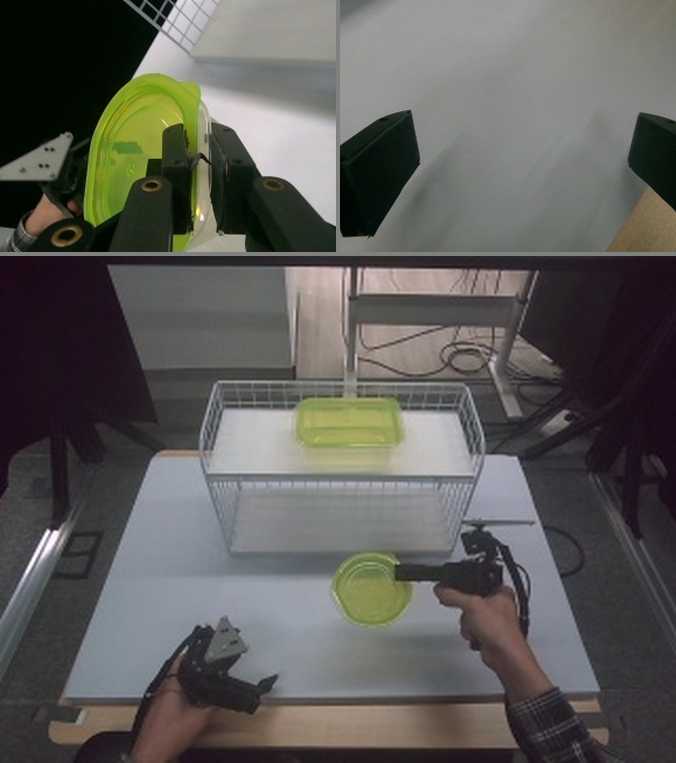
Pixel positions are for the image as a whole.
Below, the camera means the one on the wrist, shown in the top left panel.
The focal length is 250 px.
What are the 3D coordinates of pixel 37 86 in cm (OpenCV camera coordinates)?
(-54.5, -16.4, 107.8)

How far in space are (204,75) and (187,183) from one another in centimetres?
30.0

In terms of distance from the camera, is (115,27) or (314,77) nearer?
(314,77)

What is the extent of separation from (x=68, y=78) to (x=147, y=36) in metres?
0.42

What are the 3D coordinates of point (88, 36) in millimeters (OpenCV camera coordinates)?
(-343, -385, 1106)

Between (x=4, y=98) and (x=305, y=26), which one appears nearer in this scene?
(x=305, y=26)

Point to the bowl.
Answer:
(132, 148)

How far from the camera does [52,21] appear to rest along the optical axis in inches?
40.59

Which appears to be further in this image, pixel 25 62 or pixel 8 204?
pixel 8 204

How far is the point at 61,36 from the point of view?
1.06 meters

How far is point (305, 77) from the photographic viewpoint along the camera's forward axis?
0.778ft

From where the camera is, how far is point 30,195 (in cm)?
120.8

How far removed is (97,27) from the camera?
111.0cm

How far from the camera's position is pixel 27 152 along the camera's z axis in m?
1.14

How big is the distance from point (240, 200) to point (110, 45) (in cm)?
117.8

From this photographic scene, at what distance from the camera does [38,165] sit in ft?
0.96

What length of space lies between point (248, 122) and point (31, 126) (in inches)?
42.66

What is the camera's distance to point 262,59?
275 mm
